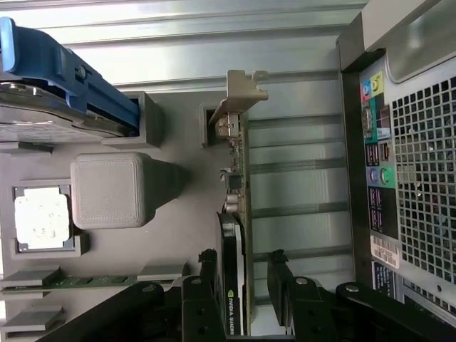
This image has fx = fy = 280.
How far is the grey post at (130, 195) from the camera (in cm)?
10.5
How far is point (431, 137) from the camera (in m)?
0.160
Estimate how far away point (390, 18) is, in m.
0.165
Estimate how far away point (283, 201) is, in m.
0.250
